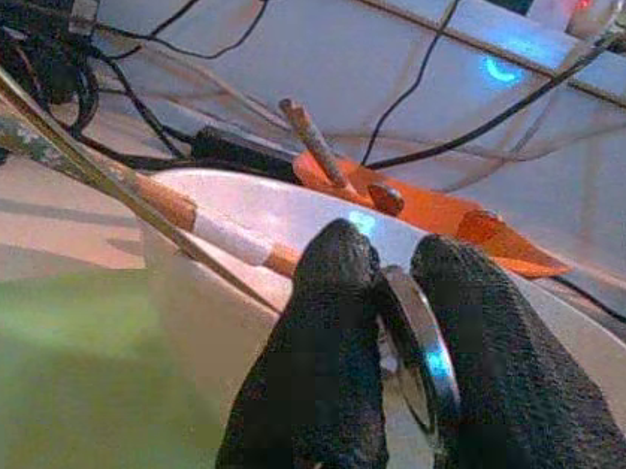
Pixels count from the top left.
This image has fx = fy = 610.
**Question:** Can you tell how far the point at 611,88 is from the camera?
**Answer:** About 53.3cm.

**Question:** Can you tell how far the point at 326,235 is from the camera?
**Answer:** About 9.5cm.

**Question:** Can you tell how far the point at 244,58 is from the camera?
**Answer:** About 57.6cm.

